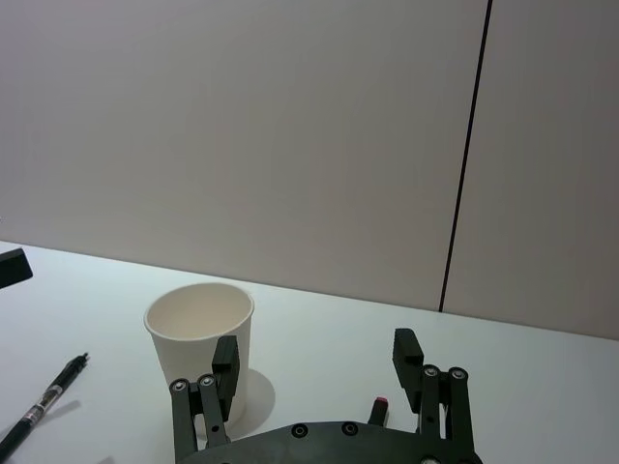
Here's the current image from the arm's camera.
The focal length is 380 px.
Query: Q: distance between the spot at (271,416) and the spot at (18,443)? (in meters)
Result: 0.218
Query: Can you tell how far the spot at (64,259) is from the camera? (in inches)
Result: 26.0
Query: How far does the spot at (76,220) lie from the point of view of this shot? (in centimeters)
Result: 65.5
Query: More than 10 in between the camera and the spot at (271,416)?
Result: Yep.
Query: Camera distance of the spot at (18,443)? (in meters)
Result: 0.328
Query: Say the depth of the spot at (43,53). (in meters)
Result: 0.548
